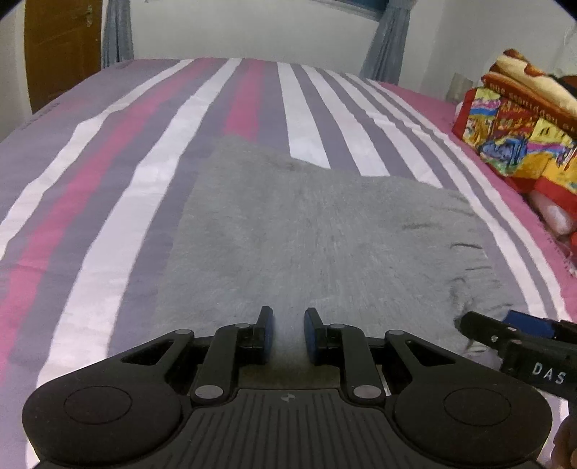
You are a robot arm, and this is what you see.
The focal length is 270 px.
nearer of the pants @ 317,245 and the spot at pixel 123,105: The pants @ 317,245
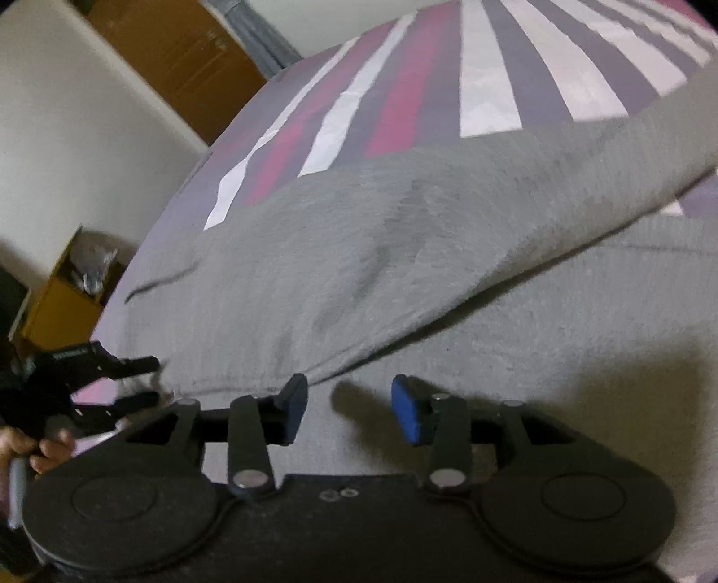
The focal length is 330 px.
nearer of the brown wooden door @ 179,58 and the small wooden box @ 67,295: The small wooden box
